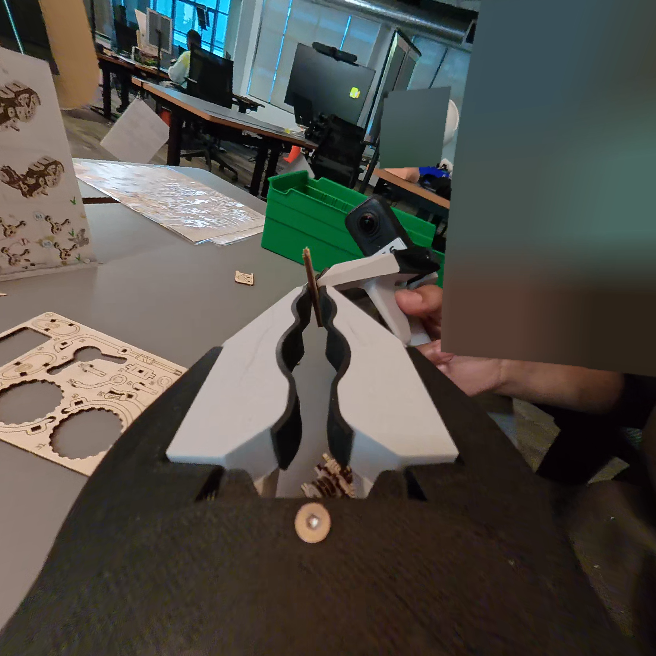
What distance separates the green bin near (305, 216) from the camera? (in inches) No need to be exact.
17

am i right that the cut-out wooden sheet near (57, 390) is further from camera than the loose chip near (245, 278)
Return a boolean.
false

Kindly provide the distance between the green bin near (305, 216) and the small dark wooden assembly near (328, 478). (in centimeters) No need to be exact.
36

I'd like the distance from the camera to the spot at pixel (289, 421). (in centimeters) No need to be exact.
7

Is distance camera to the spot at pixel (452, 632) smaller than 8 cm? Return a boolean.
true

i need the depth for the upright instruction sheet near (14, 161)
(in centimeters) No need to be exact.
22

